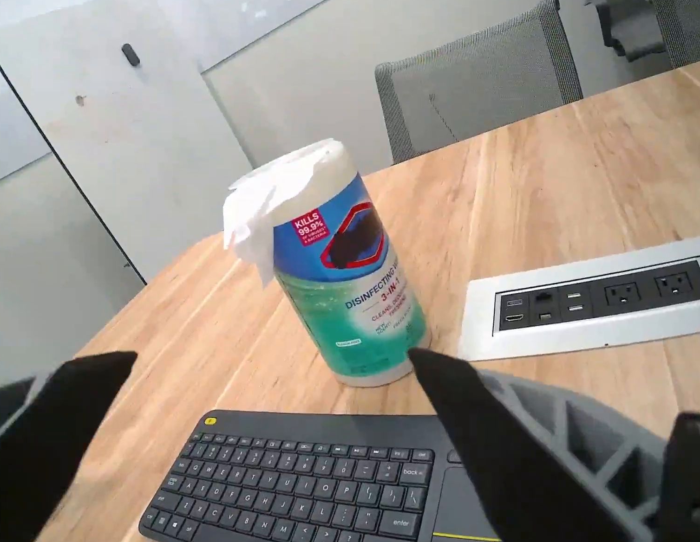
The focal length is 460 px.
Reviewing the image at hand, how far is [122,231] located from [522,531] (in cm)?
223.5

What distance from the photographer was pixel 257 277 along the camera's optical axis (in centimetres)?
76.6

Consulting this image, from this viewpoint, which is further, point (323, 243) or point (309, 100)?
point (309, 100)

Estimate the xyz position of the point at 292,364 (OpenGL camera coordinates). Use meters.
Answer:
(-0.063, -0.107, -0.518)

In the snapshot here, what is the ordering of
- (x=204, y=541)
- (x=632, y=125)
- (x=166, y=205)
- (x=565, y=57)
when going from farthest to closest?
(x=166, y=205) > (x=565, y=57) > (x=632, y=125) > (x=204, y=541)

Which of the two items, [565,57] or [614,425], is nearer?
[614,425]

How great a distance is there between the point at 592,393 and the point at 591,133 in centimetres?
49.7

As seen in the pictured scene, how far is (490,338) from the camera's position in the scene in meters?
0.423

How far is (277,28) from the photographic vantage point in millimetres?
2483

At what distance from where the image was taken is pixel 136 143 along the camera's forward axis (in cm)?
215.5

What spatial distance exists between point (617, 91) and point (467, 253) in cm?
49.0

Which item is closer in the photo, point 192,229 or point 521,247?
point 521,247

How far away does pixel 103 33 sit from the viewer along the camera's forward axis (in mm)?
2045

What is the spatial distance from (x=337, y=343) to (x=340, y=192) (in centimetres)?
13.6

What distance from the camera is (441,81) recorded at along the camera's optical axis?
1.042 meters

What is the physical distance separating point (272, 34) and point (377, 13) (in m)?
0.634

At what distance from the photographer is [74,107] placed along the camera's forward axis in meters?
1.848

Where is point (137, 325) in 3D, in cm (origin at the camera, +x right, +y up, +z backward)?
(-40.5, -10.9, -82.2)

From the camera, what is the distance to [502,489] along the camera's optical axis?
0.083m

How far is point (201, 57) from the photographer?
2.688 m

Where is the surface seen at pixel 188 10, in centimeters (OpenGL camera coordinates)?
(-96.6, 162.7, -252.8)

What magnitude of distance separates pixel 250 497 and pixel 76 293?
6.726 feet

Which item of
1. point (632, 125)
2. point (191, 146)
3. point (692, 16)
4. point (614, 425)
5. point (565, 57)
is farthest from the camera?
point (191, 146)
